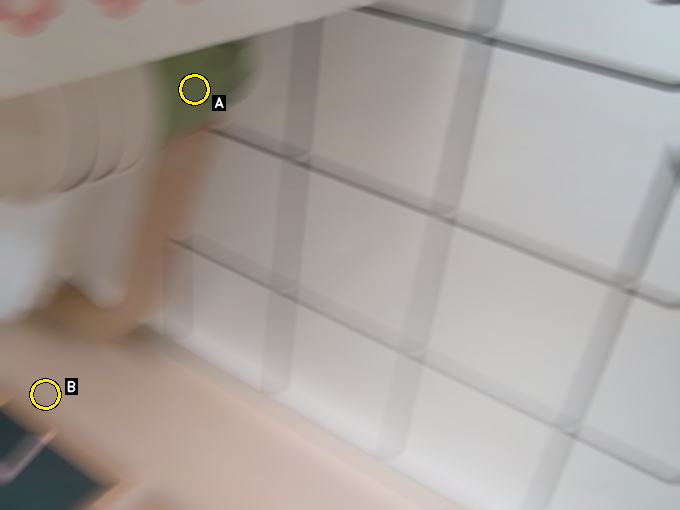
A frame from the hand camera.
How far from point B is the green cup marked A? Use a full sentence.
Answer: The 3D distance between the green cup marked A and point B comes to 32.5 centimeters.
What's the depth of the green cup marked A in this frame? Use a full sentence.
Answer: The camera sees the green cup marked A at a depth of 34.7 centimeters.
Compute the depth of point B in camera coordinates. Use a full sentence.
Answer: The photo places point B at a depth of 54.8 centimeters.
